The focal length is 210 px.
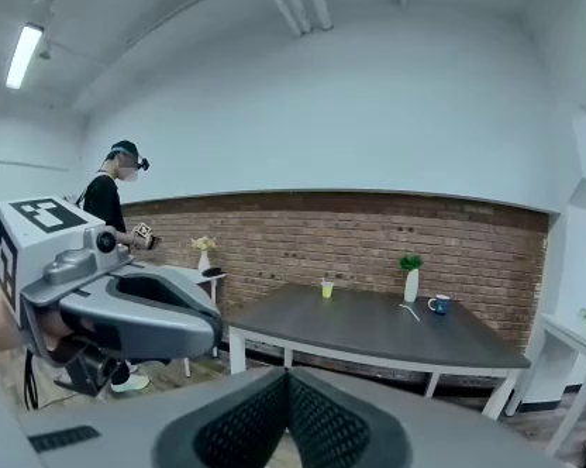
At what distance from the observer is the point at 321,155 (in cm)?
139.3

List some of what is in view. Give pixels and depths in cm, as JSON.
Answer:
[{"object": "straw", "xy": [410, 310], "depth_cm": 100.2}, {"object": "yellow cup", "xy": [326, 288], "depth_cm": 122.7}, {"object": "mug", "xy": [440, 303], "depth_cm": 93.8}]

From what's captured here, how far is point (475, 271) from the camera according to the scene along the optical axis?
1.156 m

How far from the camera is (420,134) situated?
119.0 centimetres

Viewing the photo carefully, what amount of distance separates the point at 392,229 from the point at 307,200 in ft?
2.050

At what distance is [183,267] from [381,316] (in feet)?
6.006

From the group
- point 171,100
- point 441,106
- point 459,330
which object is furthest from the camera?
point 171,100

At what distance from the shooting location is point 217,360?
5.224ft

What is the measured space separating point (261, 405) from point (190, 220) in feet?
6.921

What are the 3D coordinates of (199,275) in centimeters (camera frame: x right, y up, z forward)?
(-76.2, -32.5, 160.8)

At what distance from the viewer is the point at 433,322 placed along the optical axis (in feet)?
2.810

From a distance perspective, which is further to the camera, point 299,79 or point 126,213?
point 126,213

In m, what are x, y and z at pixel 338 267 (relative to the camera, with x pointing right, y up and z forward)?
(0.325, -0.230, 1.466)

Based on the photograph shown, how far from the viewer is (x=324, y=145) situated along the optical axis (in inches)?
54.64

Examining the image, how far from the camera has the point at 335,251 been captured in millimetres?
1477

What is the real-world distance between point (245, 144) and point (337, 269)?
1.169 m

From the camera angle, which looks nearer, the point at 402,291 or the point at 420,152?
the point at 420,152

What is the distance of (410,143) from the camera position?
1210 millimetres
